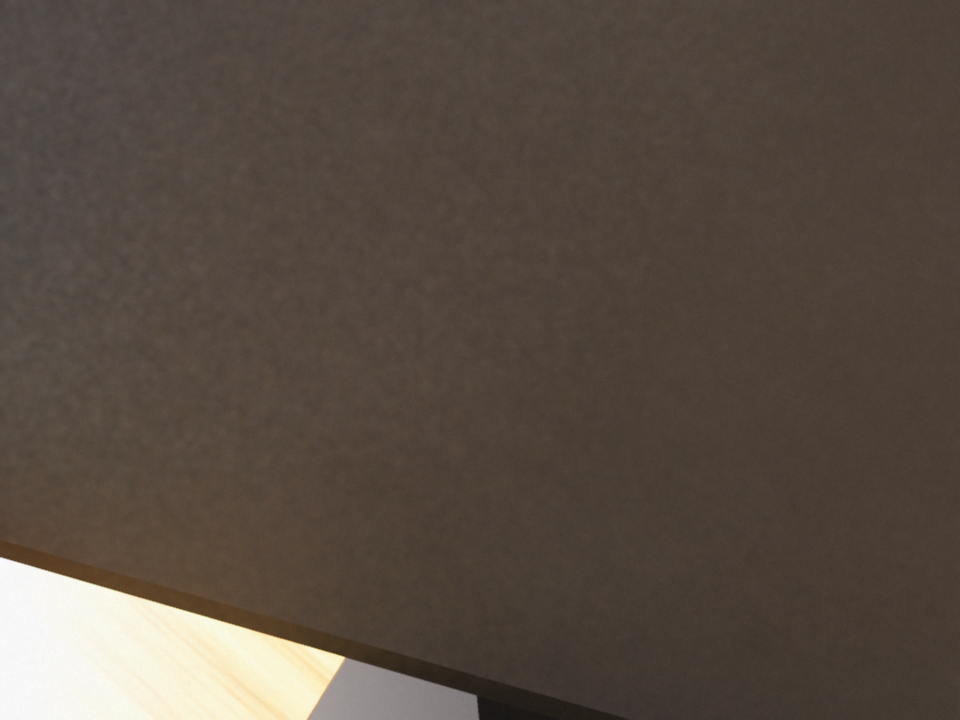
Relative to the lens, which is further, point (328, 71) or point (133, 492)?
point (133, 492)

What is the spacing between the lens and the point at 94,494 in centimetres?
65.8

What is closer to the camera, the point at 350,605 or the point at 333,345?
the point at 333,345

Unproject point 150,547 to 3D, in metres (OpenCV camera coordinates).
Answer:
(-0.114, 0.065, 0.664)

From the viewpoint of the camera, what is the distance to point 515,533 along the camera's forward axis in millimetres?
582

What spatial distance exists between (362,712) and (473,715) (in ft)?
0.141

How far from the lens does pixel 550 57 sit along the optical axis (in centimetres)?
46.8

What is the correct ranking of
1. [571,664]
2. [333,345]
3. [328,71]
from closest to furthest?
[328,71] < [333,345] < [571,664]

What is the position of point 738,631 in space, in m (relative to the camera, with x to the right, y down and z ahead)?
(0.077, 0.081, 0.569)

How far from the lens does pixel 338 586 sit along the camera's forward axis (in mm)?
635

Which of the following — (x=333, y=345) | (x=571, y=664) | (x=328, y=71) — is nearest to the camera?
(x=328, y=71)

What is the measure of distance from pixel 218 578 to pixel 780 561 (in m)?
0.211

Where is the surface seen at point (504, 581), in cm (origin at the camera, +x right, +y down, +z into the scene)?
(0.8, 6.9, 59.9)

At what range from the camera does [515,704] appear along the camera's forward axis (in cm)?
63.6

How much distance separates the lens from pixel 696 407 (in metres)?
0.520

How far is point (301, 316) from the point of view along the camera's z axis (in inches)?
22.08

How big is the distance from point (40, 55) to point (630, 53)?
0.587ft

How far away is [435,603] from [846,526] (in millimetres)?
152

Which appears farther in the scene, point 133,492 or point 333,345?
point 133,492

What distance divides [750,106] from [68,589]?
457mm

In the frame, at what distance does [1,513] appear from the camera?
2.258 ft

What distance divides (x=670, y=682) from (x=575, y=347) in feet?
0.429

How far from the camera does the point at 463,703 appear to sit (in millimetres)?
736
